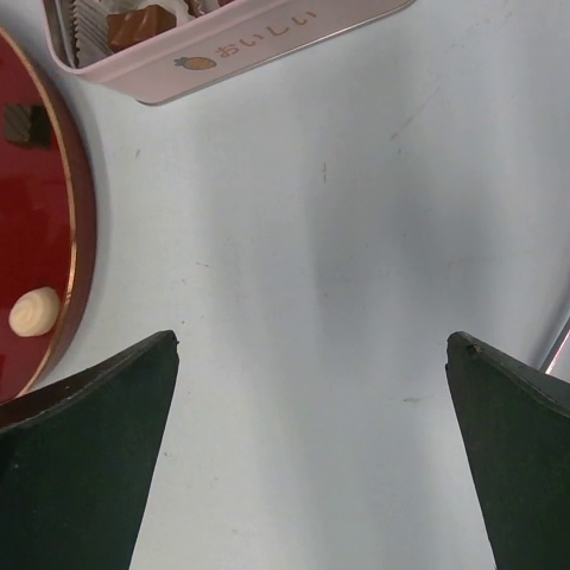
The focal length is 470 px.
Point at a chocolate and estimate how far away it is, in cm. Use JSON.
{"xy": [135, 26], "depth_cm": 24.4}
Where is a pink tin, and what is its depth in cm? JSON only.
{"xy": [244, 35], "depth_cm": 21.7}
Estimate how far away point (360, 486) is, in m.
0.255
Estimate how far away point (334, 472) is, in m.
0.259
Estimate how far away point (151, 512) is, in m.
0.304
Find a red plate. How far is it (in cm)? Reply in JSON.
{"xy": [21, 202], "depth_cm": 30.8}
